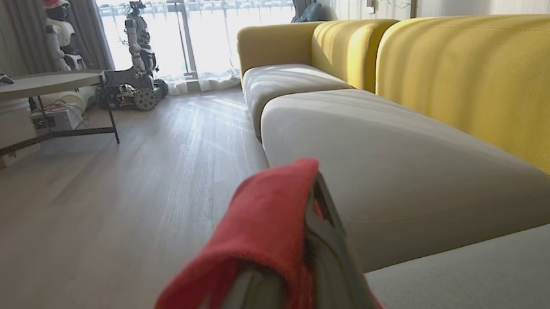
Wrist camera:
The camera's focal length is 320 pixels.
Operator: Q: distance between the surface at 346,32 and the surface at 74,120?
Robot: I'd say 6.7 ft.
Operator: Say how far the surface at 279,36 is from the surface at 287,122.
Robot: Just about 5.3 ft.
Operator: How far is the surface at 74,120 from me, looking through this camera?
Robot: Maybe 8.0 ft.
